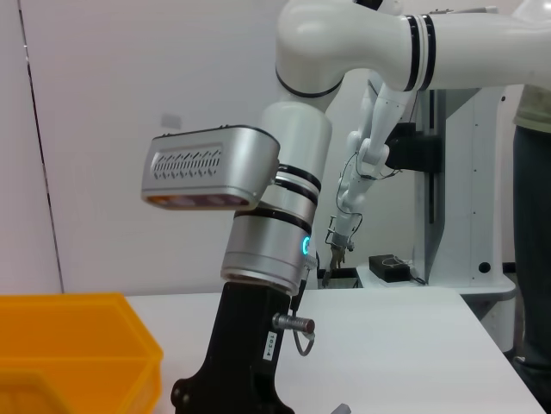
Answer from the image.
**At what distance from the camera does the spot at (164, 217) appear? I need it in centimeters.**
About 80.2 cm.

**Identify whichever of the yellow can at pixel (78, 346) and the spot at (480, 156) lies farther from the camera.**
The spot at (480, 156).

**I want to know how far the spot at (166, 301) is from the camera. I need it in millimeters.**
About 782 mm.

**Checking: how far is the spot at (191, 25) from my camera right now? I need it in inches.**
About 29.3 in.

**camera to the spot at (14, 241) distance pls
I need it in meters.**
About 0.715 m.

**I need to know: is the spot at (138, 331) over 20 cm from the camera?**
Yes.

